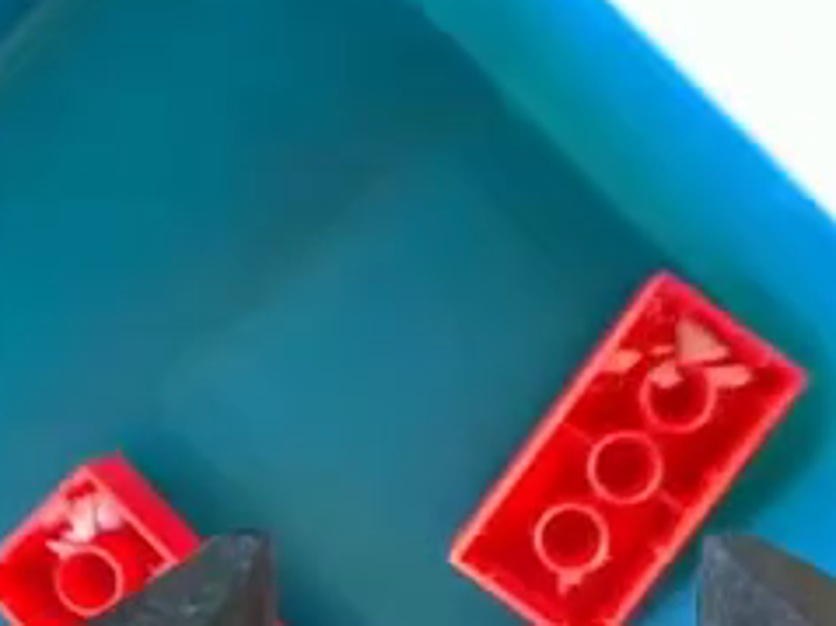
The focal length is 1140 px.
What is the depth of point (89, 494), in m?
0.219
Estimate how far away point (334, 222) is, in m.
0.233
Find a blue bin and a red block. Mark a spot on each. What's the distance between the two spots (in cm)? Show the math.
Blue bin: at (152, 148), depth ≈ 23.5 cm
Red block: at (687, 386), depth ≈ 20.7 cm
Gap in the image plane ≈ 11.5 cm
Depth gap = 23.5 − 20.7 = 2.8 cm
Straight-line distance = √(gap in the image plane² + depth gap²) = √(11.5² + 2.8²) = 11.8 cm
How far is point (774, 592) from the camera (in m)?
0.091
